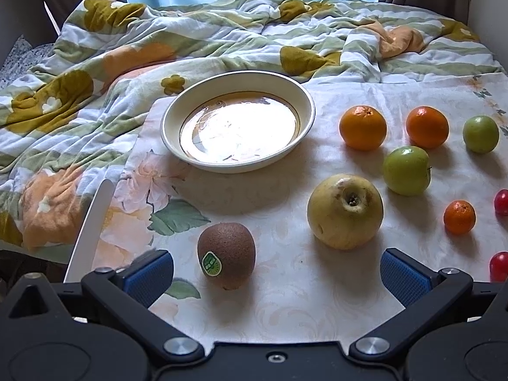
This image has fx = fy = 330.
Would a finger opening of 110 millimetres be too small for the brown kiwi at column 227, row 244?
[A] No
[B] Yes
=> A
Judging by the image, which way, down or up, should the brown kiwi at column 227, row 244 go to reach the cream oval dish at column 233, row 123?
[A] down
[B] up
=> B
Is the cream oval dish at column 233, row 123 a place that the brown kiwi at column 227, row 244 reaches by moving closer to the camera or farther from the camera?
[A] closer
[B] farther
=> B
